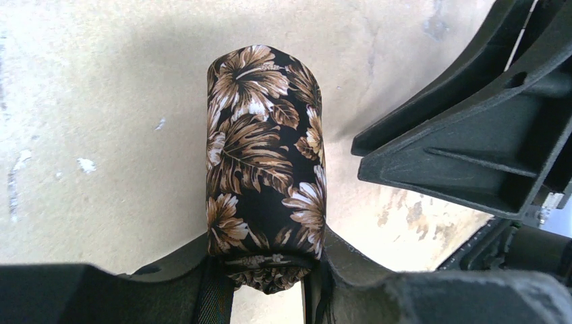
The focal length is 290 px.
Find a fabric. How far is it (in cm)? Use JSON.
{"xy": [265, 142], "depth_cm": 8.8}
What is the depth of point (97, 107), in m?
0.128
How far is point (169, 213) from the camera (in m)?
0.154
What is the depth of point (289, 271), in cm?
9.1
